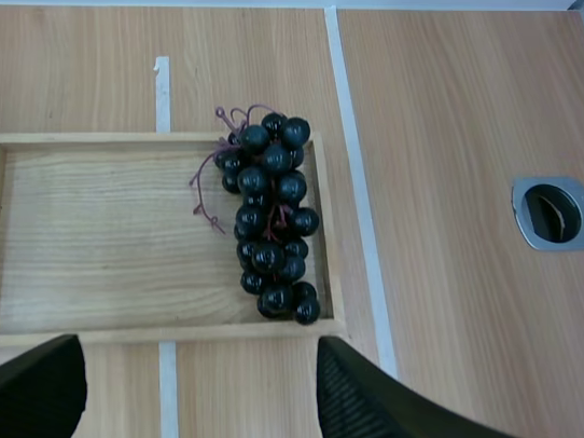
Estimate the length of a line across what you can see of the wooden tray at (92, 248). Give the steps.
Real size ≈ 15.9 cm
Opposite edges: (146, 133), (154, 340)
Apparent size = √((154 - 146)² + (340 - 133)²) = 207 px
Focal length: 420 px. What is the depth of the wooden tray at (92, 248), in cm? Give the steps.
Depth = focal length × real size / apparent size = 420 × 15.9 / 207 = 32.3 cm
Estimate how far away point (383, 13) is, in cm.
41.4
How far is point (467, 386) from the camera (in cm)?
31.7
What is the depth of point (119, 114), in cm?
35.8
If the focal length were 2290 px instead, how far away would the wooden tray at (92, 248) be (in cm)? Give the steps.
Depth = focal length × real size / apparent size = 2290 × 15.9 / 207 = 175.9 cm
